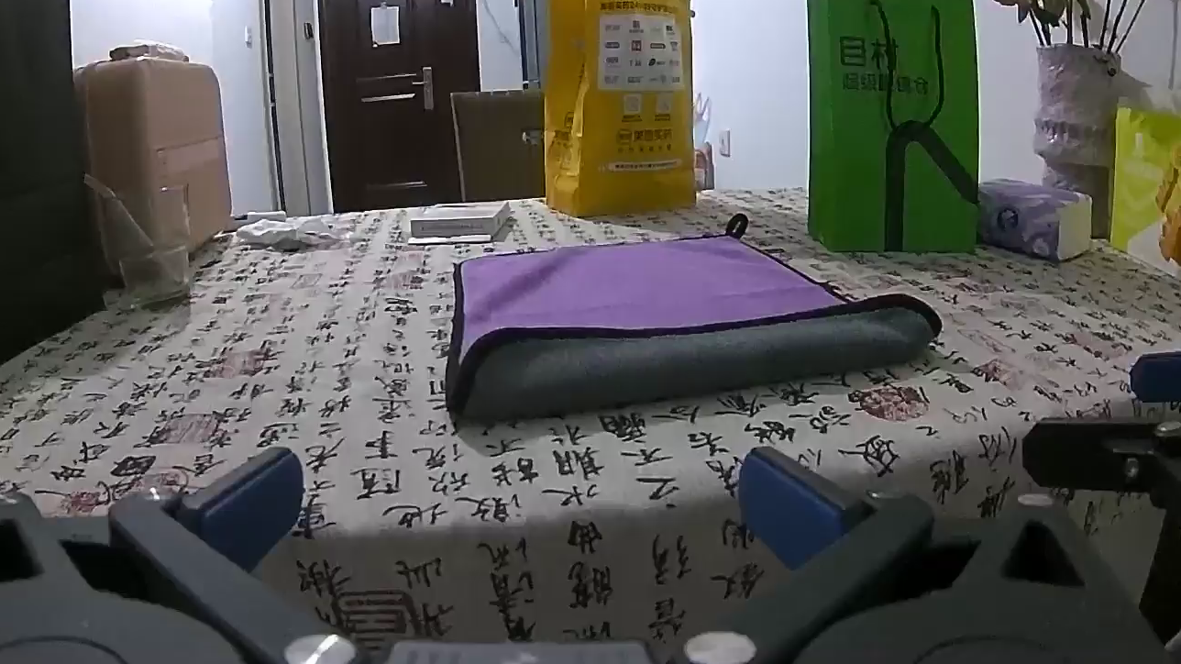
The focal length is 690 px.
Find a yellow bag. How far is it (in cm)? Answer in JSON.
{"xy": [620, 114], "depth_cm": 81.0}
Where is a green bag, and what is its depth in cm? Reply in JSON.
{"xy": [895, 81], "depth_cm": 57.9}
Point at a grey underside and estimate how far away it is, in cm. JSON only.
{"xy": [528, 379], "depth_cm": 33.6}
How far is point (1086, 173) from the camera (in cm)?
62.4
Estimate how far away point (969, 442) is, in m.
0.271
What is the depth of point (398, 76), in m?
4.737
